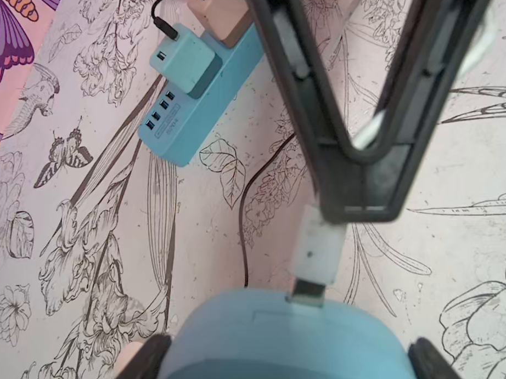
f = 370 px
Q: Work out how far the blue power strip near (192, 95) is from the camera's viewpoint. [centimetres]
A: 32cm
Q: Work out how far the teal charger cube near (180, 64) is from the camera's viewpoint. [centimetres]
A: 29cm
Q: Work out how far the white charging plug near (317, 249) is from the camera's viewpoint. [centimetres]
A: 8cm
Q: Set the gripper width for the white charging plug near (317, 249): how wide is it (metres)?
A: 0.01m
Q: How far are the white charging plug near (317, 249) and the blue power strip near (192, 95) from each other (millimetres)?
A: 260mm
